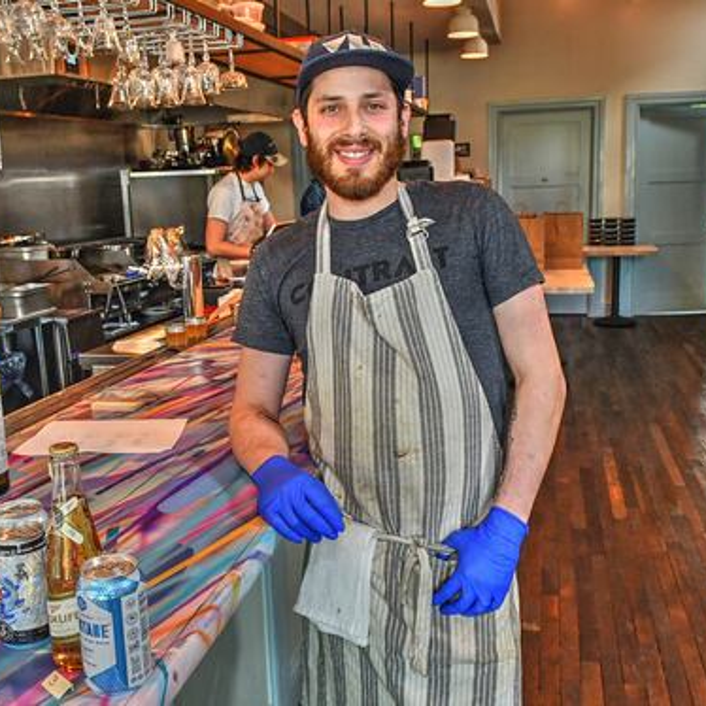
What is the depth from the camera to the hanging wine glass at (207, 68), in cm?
307.0
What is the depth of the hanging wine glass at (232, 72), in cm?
346.5
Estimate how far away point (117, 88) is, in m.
3.01
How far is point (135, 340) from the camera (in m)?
3.24
